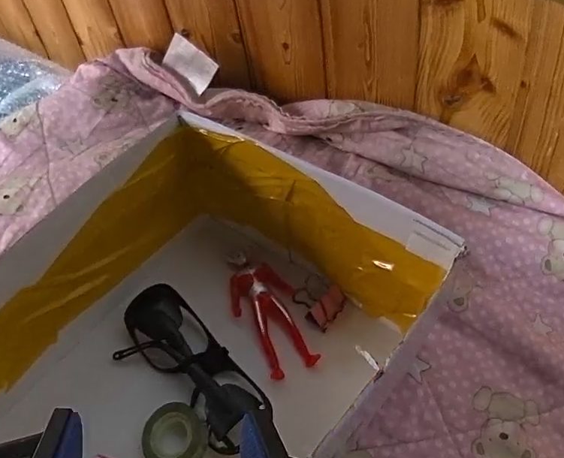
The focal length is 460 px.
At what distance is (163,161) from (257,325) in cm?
14.2

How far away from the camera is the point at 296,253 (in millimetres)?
371

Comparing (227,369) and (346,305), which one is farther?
(346,305)

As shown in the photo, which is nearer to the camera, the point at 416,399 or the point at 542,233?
the point at 416,399

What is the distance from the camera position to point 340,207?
0.29m

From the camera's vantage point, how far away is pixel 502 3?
29.8 centimetres

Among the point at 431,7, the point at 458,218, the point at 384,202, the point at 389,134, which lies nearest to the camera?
the point at 384,202

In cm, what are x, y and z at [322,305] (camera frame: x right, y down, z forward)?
(3.1, 5.6, 34.8)

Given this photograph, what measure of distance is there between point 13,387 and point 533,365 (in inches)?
16.10

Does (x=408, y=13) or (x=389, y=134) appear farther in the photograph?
(x=389, y=134)

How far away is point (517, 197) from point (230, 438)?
0.31 metres

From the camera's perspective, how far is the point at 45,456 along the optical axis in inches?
3.14

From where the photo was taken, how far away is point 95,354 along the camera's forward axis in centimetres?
33.5

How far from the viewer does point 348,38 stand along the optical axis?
1.308ft

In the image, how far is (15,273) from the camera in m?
0.27

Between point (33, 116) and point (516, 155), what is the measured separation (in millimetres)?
526

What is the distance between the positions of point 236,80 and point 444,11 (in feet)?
0.83

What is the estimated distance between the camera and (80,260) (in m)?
0.32

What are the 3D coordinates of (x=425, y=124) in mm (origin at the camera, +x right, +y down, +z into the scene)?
(135, -98, 408)

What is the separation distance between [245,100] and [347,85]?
0.11 meters

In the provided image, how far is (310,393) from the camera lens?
1.020 feet

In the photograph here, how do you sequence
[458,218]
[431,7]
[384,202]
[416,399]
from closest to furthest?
[384,202]
[416,399]
[431,7]
[458,218]

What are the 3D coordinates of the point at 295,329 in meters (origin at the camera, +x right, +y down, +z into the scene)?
(0.011, 0.073, 0.339)
